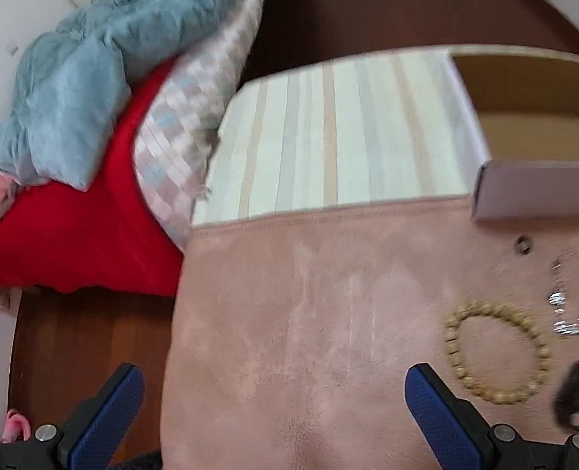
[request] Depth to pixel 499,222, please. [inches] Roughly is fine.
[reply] 8 in
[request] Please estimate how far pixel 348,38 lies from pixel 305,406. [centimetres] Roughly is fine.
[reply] 132 cm
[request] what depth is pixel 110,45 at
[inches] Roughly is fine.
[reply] 14 in
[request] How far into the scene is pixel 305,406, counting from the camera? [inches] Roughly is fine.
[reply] 8 in
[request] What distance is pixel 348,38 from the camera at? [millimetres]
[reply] 1108 mm
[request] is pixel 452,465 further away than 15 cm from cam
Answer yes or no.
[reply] No
